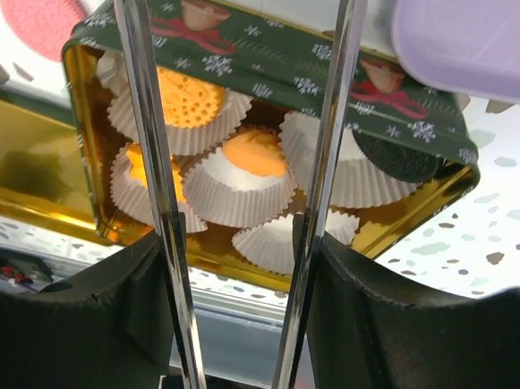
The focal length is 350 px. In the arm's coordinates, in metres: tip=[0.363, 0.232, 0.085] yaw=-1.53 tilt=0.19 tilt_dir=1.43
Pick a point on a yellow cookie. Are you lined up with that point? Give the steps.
Yellow cookie: at (254, 151)
Where the gripper would land: (258, 140)
Gap right in the image ≈ -0.002 m
Gap up in the image ≈ -0.009 m
Image right, in the arm's axes = (cos(yaw), sin(yaw)) = (cos(-1.53), sin(-1.53)) = (0.041, -0.999)
Image up, in the arm's axes = (-sin(yaw), cos(yaw)) = (0.999, 0.041)
Move = gap right * image right + gap up * image up = -0.002 * (0.041, -0.999) + (-0.009) * (0.999, 0.041) = (-0.009, 0.002) m
Goal = tip + move = (0.363, 0.232) + (-0.009, 0.002) = (0.354, 0.234) m
Length of the move = sqrt((-0.009)^2 + 0.002^2) = 0.009 m
Lined up (within 0.02 m)? 0.009 < 0.02, so yes
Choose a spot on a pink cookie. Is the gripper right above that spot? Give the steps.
Pink cookie: at (41, 11)
Where the gripper would land: (258, 140)
Gap right in the image ≈ -0.114 m
Gap up in the image ≈ 0.050 m
Image right, in the arm's axes = (cos(yaw), sin(yaw)) = (cos(-1.53), sin(-1.53)) = (0.041, -0.999)
Image up, in the arm's axes = (-sin(yaw), cos(yaw)) = (0.999, 0.041)
Move = gap right * image right + gap up * image up = -0.114 * (0.041, -0.999) + 0.050 * (0.999, 0.041) = (0.045, 0.116) m
Goal = tip + move = (0.363, 0.232) + (0.045, 0.116) = (0.408, 0.348) m
Length of the move = sqrt(0.045^2 + 0.116^2) = 0.124 m
Lined up (within 0.02 m)? 0.124 >= 0.02, so no
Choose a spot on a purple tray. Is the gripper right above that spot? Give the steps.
Purple tray: at (456, 18)
Where the gripper would land: (258, 140)
Gap right in the image ≈ 0.076 m
Gap up in the image ≈ 0.063 m
Image right, in the arm's axes = (cos(yaw), sin(yaw)) = (cos(-1.53), sin(-1.53)) = (0.041, -0.999)
Image up, in the arm's axes = (-sin(yaw), cos(yaw)) = (0.999, 0.041)
Move = gap right * image right + gap up * image up = 0.076 * (0.041, -0.999) + 0.063 * (0.999, 0.041) = (0.066, -0.073) m
Goal = tip + move = (0.363, 0.232) + (0.066, -0.073) = (0.429, 0.159) m
Length of the move = sqrt(0.066^2 + (-0.073)^2) = 0.098 m
Lined up (within 0.02 m)? 0.098 >= 0.02, so no
